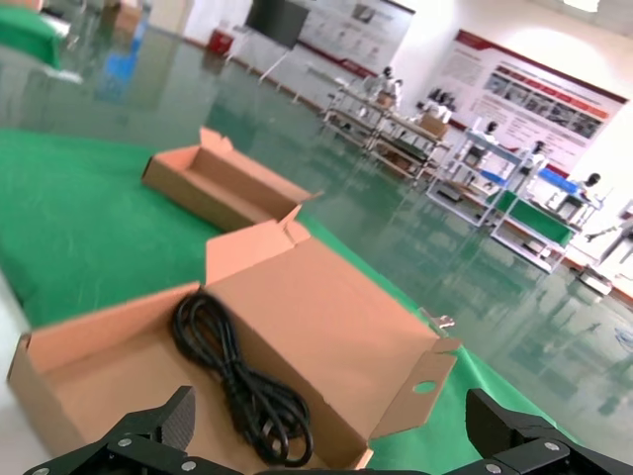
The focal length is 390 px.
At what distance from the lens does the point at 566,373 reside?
251.4cm

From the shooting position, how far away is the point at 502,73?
5518mm

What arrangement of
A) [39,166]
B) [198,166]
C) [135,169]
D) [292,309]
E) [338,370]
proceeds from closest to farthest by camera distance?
1. [338,370]
2. [292,309]
3. [39,166]
4. [135,169]
5. [198,166]

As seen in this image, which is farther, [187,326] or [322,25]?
[322,25]

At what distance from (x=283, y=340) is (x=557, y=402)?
93.38 inches

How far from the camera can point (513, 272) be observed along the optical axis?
3.987m

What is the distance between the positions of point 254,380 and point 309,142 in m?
4.586

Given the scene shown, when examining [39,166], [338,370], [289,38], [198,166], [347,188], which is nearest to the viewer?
[338,370]

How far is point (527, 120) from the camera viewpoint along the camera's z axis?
5389 mm

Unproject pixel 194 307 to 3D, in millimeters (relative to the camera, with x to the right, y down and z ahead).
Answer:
(-130, 71, 404)

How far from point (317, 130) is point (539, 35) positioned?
129.21 inches

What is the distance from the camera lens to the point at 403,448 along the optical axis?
0.428 m

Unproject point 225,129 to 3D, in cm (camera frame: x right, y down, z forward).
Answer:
(-88.4, -103.9, 365.9)

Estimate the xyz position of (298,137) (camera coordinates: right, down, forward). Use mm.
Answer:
(-249, -1253, 4765)

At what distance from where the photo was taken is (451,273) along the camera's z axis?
314.3 centimetres

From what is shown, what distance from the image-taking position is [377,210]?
370.7cm

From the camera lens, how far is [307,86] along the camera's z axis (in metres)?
6.954

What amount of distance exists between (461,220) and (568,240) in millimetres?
1204

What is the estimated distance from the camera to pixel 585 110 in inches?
198.06

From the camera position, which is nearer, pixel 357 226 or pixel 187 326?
pixel 187 326

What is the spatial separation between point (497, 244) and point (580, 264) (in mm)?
1351

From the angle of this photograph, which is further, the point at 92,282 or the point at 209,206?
the point at 209,206

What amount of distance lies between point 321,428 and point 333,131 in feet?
20.183
